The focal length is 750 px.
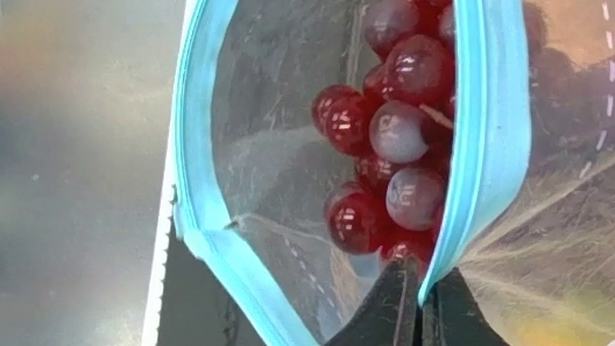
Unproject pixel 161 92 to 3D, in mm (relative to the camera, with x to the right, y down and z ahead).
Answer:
(-99, -56, 549)

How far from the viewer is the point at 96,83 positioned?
58.6 centimetres

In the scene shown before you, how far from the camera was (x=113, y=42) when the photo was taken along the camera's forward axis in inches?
22.89

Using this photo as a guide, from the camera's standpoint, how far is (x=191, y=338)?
504mm

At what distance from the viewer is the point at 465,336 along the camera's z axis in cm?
10.3

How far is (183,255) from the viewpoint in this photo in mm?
518

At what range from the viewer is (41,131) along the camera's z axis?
2.006ft

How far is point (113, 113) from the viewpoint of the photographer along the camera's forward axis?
572 millimetres

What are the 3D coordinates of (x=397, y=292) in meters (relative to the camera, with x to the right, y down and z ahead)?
(0.016, 0.021, 0.127)

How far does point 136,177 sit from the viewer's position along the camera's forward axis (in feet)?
1.81

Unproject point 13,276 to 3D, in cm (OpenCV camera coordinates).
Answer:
(-22.0, 8.0, 60.7)

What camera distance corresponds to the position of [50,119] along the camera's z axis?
608 millimetres
